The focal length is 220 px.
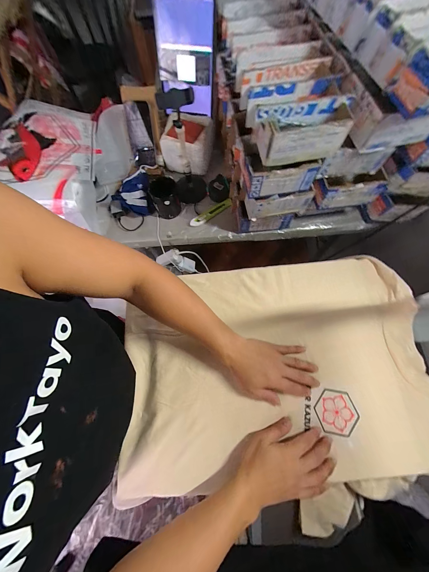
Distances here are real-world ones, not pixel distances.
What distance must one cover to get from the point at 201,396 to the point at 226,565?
294mm

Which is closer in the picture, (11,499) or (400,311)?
(11,499)

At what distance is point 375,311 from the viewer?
1.486 ft

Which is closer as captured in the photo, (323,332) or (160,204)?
(323,332)

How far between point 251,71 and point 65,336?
23.55 inches

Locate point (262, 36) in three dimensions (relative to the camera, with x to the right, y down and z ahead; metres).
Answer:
(0.108, -0.563, 0.489)

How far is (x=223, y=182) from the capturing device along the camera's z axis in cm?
70.7

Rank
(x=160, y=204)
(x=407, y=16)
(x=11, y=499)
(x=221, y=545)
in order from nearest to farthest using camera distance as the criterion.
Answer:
(x=11, y=499) < (x=221, y=545) < (x=407, y=16) < (x=160, y=204)

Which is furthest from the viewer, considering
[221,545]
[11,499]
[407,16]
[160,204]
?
[160,204]

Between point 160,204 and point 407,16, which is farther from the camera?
point 160,204

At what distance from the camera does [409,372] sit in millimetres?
417

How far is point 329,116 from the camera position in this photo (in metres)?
0.430

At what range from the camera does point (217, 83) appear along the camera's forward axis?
2.153ft

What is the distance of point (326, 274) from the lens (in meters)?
0.487

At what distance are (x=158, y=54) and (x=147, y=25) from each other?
2.956 ft

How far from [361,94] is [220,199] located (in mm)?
404

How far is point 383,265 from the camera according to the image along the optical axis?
19.38 inches

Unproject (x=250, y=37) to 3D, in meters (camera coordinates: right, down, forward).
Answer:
(0.081, -0.563, 0.492)

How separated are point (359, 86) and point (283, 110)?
0.169m

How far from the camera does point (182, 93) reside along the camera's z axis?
454 millimetres

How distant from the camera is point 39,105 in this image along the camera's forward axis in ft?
2.356

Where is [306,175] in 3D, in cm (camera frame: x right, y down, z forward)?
(20.3, -24.4, 47.9)

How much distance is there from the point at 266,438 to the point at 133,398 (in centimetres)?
25.5
